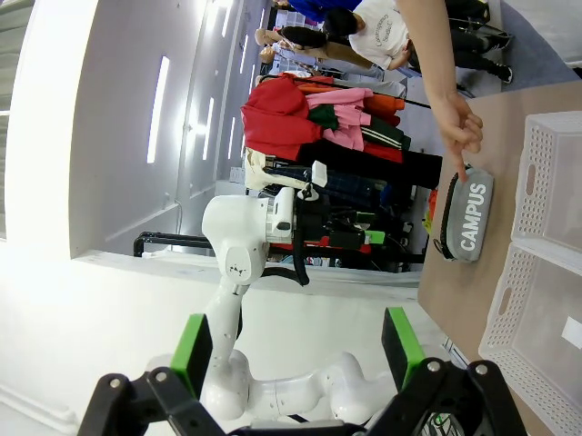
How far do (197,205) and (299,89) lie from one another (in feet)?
12.02

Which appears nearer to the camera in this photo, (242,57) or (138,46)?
(138,46)

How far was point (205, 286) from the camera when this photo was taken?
1833 mm

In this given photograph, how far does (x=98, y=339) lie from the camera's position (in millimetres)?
1845

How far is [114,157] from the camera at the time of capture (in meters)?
2.25

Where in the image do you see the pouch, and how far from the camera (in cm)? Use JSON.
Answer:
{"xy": [466, 217], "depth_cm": 65.5}

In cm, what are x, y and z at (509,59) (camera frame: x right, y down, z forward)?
(135.5, -102.7, 155.1)

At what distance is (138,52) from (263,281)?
6.910 feet

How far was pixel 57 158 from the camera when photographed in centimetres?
162.6

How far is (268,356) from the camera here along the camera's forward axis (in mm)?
1911

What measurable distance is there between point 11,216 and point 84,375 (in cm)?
125.1

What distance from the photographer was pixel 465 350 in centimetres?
64.4

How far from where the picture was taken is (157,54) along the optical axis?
104.01 inches

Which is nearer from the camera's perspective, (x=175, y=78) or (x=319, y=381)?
(x=319, y=381)

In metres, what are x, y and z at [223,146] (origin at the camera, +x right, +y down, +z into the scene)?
(-1.284, -1.423, 5.877)

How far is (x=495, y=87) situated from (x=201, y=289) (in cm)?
223.1

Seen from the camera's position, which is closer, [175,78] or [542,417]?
[542,417]

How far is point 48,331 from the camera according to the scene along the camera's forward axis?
5.961 feet
